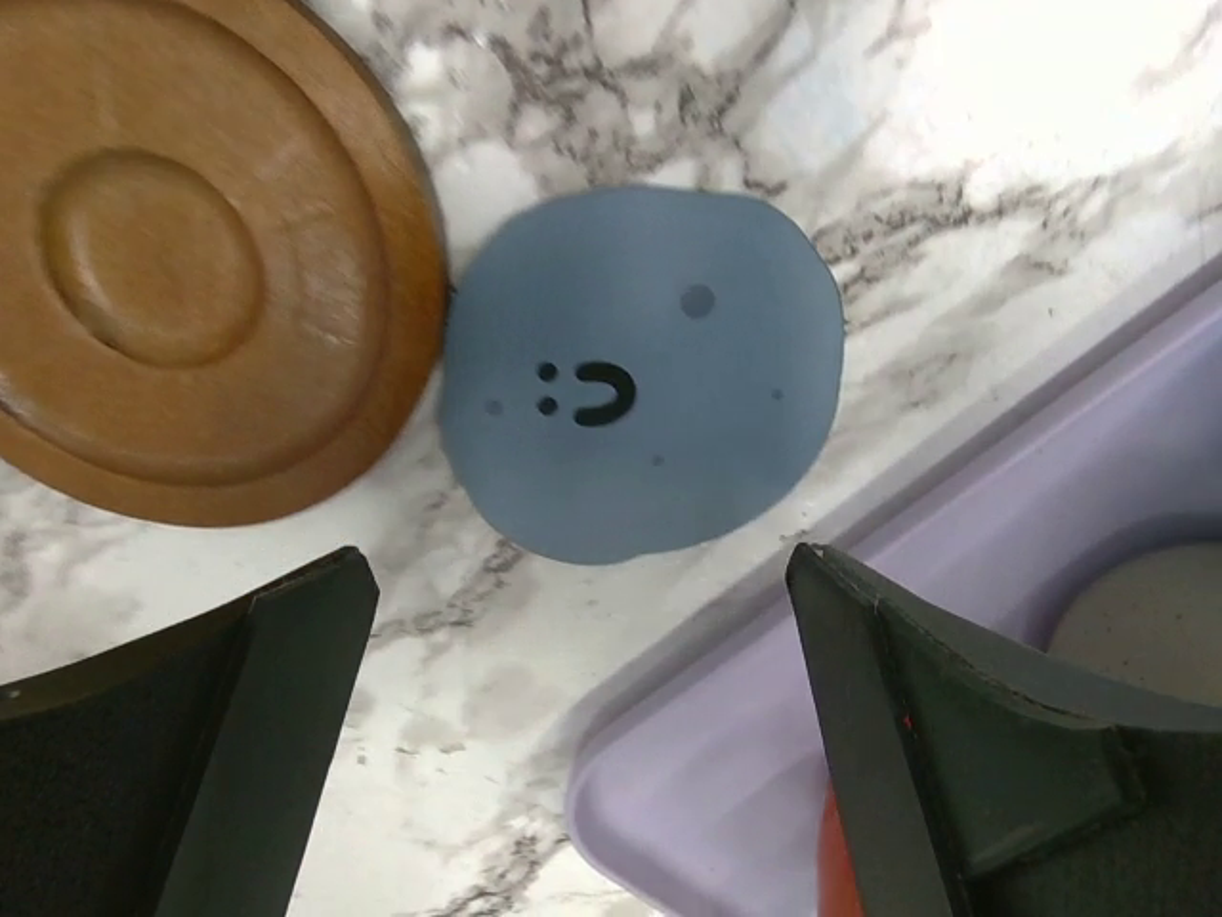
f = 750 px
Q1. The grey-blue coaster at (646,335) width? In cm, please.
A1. Close to 8.4 centimetres.

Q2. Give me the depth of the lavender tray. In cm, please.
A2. 21.1 centimetres, roughly.

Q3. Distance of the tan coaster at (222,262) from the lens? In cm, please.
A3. Depth: 14.1 centimetres.

